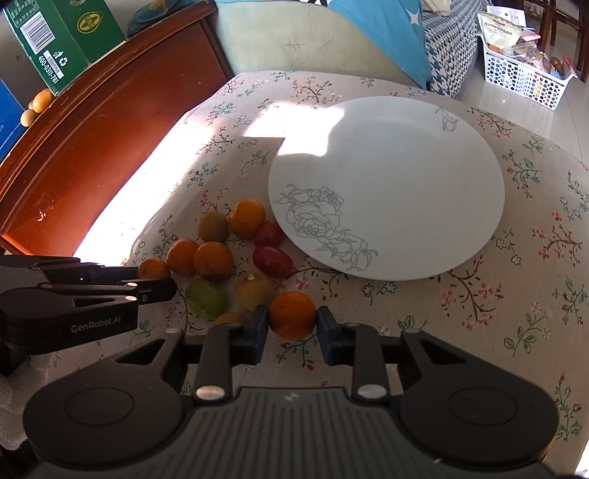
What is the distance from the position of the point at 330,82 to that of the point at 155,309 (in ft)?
1.08

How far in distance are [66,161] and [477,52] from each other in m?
1.37

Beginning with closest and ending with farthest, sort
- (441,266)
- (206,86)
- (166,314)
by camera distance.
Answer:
(441,266)
(166,314)
(206,86)

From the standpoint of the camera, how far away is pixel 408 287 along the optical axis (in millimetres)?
174

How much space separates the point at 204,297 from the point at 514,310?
22.4 centimetres

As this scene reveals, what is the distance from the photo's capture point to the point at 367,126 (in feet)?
0.81

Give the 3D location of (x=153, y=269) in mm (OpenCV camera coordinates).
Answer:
(-114, 18, 207)

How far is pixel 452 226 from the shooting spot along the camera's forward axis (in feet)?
0.57

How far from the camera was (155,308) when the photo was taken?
0.22m

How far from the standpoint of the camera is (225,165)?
28.9 centimetres

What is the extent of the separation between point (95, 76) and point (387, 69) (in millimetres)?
364

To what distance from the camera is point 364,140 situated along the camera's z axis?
24.2 centimetres

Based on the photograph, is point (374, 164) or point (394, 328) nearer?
point (394, 328)

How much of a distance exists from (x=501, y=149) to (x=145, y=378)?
1.022ft

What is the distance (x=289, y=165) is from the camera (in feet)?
0.79

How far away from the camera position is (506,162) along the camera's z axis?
191 mm

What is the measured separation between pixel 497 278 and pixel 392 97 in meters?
0.21

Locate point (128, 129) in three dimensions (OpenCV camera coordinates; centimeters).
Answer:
(-23.2, -16.9, 31.5)

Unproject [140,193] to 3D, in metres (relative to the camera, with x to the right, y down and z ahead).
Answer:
(-0.196, -0.070, 0.315)

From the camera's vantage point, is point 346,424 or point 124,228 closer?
point 346,424

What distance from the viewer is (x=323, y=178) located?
0.23 meters

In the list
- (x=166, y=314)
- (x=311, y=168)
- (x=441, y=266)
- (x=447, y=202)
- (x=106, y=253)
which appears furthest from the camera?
(x=106, y=253)

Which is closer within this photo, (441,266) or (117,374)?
(117,374)
